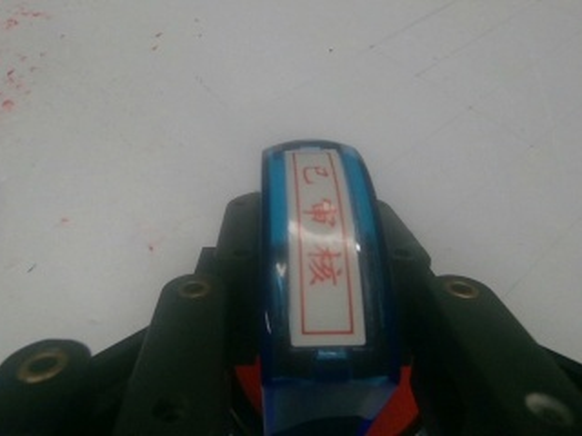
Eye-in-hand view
From where the picture was taken, the spot at pixel (504, 208) is about 148 millimeters away.
Between the spot at pixel (102, 226) and the spot at pixel (475, 57), the greater distance from the camera belongs to the spot at pixel (475, 57).
In the comparison between the spot at pixel (39, 346) and the spot at pixel (175, 42), the closer to the camera is the spot at pixel (39, 346).
Measured in 3D, the distance from the spot at pixel (475, 57) to the spot at pixel (102, 226) is 190 millimeters.
The z-distance from the camera to the spot at pixel (266, 329) is 76 millimeters.
The distance between the lens and the spot at pixel (339, 413) is 79 millimeters.
